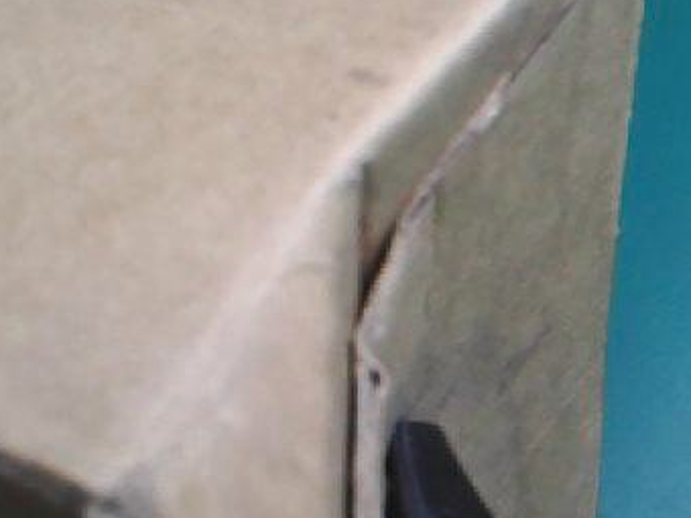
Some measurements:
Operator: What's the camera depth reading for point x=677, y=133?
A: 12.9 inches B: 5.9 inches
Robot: A: 12.9 inches
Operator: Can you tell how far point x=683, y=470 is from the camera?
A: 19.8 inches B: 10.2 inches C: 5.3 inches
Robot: B: 10.2 inches
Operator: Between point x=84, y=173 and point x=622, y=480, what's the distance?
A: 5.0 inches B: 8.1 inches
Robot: B: 8.1 inches
